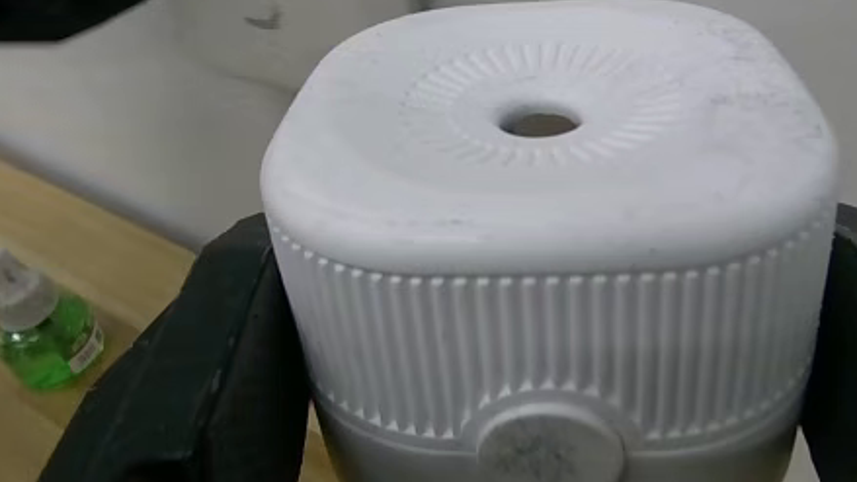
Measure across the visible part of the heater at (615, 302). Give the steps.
Physical span ≈ 5.0 cm
Opposite edges: (289, 302), (820, 302)
Span in the image = 820 - 289 = 531 px
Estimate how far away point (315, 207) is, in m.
0.067
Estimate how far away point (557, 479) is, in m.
0.069
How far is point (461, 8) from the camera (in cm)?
10.6
